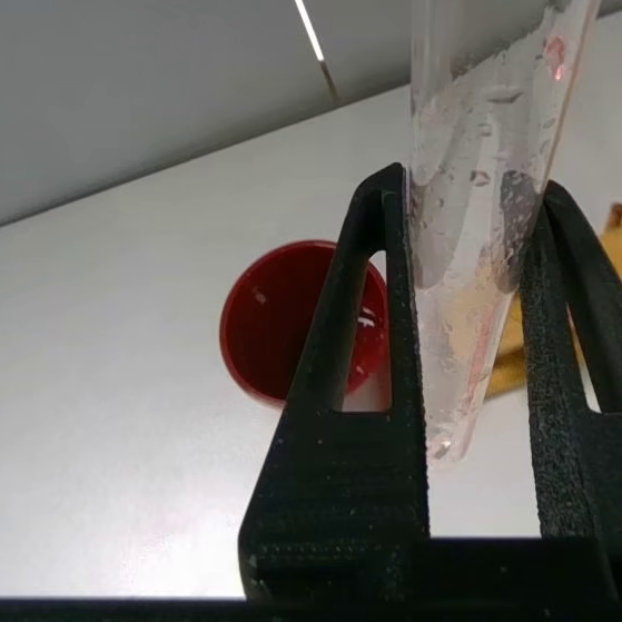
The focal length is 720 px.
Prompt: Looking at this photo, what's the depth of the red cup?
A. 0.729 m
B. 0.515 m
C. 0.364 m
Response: C

